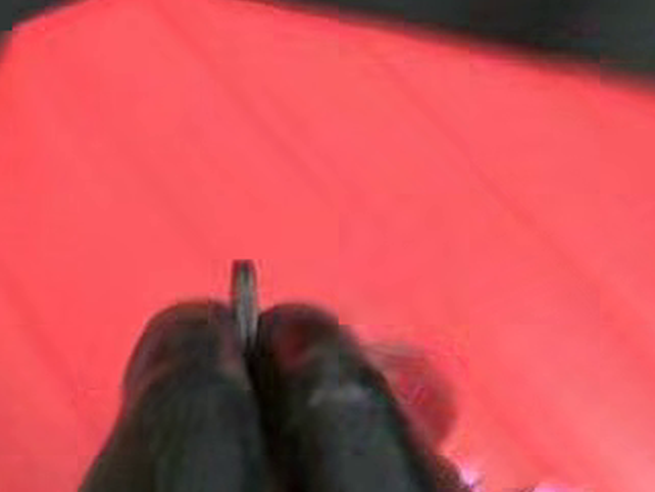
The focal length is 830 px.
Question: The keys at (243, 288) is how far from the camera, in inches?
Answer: Around 4.4 inches.

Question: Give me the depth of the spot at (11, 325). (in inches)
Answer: Around 7.5 inches.

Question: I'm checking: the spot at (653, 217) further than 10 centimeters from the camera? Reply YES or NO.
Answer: YES

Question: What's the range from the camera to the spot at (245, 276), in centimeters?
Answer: About 11.6 centimeters from the camera.

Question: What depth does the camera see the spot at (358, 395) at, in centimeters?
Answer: Approximately 7.0 centimeters.

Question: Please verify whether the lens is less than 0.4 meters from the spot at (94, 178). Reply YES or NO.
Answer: YES

